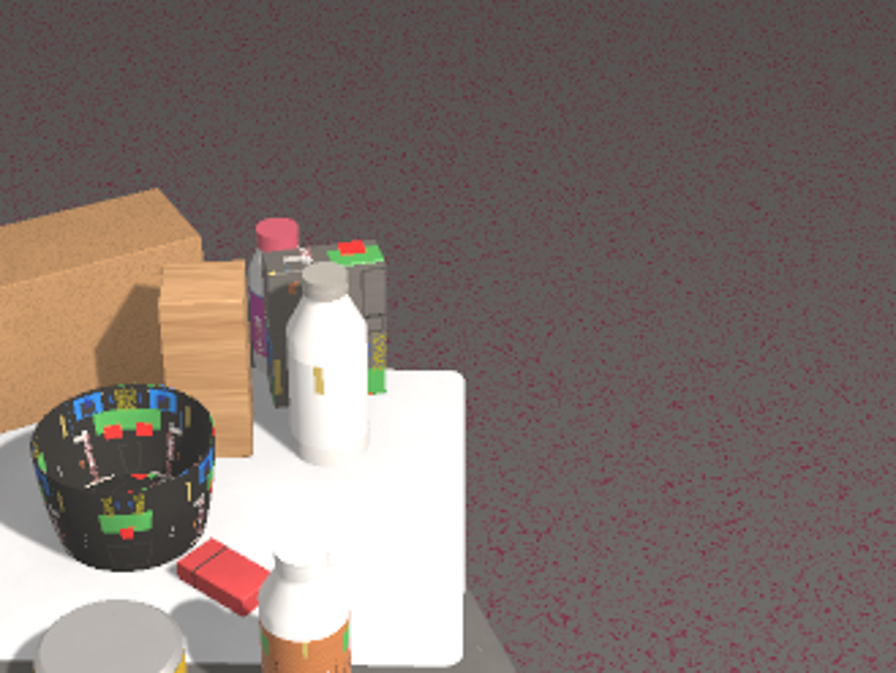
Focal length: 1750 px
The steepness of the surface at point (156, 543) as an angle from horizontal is 80°.
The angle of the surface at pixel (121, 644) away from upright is 90°.
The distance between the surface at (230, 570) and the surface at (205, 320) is 16.7 centimeters.
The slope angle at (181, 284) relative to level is 0°.
